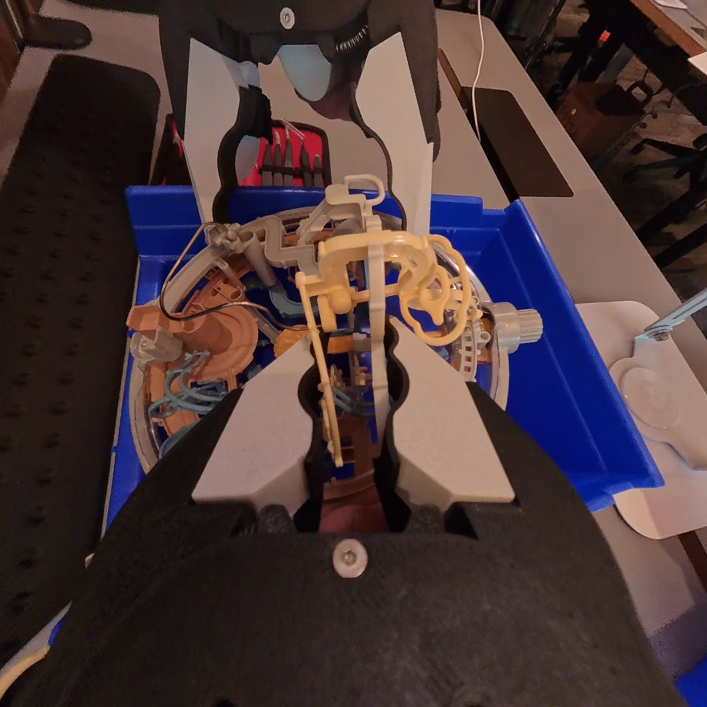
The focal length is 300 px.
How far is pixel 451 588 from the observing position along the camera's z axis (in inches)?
1.81

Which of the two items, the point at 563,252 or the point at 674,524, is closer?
the point at 674,524

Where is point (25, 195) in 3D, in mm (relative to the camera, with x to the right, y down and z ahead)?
(-279, -135, 252)

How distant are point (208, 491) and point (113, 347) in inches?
8.94

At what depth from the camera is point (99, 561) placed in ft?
0.171

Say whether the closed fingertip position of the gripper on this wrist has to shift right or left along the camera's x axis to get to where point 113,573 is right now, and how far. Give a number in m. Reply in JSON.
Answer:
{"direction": "left", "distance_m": 0.042}

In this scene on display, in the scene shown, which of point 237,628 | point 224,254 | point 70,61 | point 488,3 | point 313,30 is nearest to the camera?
point 237,628

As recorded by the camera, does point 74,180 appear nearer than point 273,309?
No

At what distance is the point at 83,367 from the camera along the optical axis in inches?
8.37

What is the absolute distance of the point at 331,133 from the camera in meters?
0.392

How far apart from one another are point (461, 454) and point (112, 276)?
0.978ft

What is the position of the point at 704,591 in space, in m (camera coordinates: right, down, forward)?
(0.284, 0.193, 0.240)

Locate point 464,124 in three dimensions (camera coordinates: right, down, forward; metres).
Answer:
(0.170, -0.350, 0.453)

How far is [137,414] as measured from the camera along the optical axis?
0.521 feet

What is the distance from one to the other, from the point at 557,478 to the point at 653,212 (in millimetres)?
2641

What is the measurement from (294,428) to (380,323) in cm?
5.2

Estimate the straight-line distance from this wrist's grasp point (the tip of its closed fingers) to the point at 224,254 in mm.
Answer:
88

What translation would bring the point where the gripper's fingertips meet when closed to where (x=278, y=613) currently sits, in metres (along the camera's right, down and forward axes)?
(-0.011, 0.053, -0.109)

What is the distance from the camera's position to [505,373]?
159 mm

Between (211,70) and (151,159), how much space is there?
26.2 cm

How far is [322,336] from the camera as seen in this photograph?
0.121 metres

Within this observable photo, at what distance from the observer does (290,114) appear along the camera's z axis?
394 mm

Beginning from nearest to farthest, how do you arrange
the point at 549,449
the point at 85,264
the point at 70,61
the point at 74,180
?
the point at 549,449, the point at 85,264, the point at 74,180, the point at 70,61

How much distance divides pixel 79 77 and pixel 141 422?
41.6cm

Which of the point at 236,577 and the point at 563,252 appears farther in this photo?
the point at 563,252

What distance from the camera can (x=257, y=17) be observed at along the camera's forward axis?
11.8 centimetres

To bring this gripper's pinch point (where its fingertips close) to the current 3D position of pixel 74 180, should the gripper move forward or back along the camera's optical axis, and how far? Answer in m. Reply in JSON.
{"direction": "forward", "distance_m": 0.117}
